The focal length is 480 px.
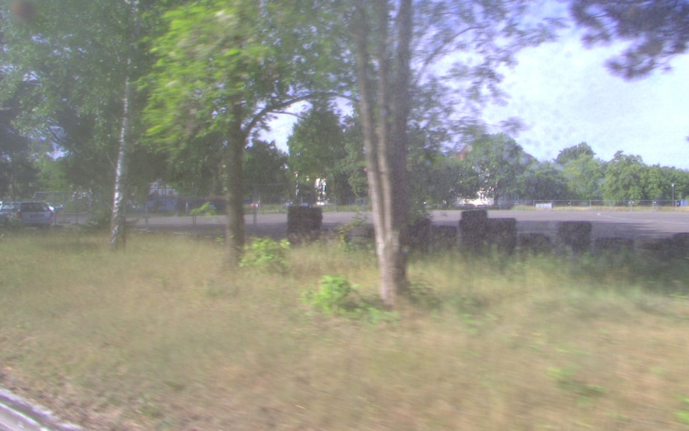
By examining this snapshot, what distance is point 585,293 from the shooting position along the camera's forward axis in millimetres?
5925

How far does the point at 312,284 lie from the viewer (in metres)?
7.28

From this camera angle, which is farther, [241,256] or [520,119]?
[241,256]

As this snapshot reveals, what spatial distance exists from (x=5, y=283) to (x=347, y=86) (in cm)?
573

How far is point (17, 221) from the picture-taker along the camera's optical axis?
20.9 meters

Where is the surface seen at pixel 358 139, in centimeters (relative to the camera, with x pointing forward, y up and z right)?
(953, 144, 29)

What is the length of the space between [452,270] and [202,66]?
18.3 ft

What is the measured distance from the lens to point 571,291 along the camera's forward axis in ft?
19.9

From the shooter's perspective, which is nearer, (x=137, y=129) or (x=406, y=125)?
(x=406, y=125)

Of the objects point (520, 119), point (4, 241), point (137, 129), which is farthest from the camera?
point (4, 241)

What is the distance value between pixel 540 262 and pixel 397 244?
124 inches

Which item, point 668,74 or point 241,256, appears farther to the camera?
point 241,256

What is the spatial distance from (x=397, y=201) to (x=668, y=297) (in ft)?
13.0

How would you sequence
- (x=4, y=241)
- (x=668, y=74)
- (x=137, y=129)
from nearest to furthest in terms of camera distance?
(x=668, y=74)
(x=137, y=129)
(x=4, y=241)

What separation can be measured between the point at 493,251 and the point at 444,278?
1.84 m

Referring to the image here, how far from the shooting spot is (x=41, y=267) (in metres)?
9.40

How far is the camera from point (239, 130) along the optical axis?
8237 millimetres

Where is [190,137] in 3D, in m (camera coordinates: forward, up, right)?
(3.97, 0.60, -1.21)

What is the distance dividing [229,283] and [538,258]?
5324 mm

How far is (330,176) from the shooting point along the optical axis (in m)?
9.07

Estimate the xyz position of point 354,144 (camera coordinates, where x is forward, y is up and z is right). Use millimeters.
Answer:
(9147, 1300, 213)

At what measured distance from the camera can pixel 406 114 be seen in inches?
218

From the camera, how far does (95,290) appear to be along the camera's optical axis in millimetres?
7237
